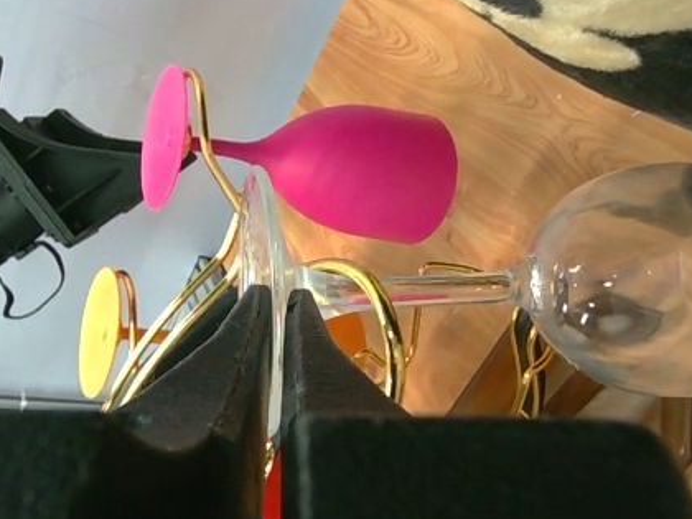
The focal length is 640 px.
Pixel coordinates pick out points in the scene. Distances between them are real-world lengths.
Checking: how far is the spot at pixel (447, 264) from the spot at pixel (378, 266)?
Around 5 inches.

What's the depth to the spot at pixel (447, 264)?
Around 20 inches.

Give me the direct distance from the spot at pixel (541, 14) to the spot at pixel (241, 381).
Around 6 inches.

